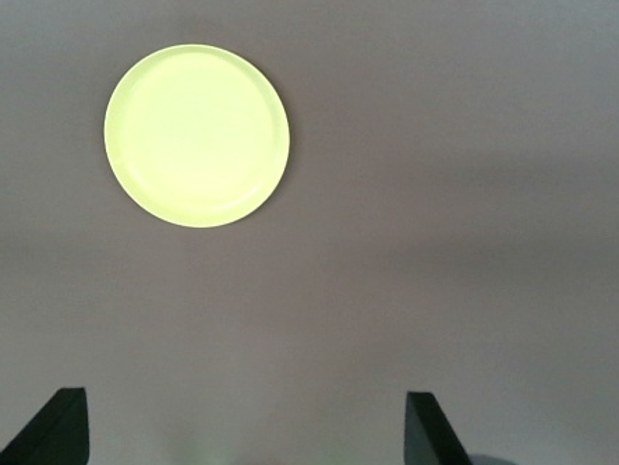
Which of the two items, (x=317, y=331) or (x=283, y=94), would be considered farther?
(x=317, y=331)

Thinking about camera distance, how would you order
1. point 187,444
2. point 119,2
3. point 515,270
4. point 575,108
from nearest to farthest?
1. point 119,2
2. point 575,108
3. point 515,270
4. point 187,444

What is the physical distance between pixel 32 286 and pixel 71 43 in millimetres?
271

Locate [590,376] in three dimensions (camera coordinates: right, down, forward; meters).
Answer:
(0.336, 0.171, 0.663)

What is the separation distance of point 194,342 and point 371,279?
216mm

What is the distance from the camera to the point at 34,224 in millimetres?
570

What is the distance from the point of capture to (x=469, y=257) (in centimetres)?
60.4

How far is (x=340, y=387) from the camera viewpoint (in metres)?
0.65

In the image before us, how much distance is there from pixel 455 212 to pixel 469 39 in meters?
0.18

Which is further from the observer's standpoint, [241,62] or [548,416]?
[548,416]

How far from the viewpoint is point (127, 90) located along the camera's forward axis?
1.694 ft

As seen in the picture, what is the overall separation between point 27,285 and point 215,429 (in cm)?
28.1

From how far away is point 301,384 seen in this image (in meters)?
0.65

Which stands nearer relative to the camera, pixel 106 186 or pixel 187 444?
pixel 106 186

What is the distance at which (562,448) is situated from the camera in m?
0.70

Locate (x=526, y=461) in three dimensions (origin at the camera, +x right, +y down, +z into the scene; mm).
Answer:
(274, 289, 702)

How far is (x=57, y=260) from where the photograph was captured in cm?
58.5

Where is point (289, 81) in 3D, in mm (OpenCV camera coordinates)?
(-20, -150, 531)

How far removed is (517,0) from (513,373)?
1.370ft

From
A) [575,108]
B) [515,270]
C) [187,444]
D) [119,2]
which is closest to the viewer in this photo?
[119,2]

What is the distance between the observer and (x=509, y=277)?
2.016 feet

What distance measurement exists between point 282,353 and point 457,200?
0.27m

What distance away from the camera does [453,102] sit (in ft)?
1.79
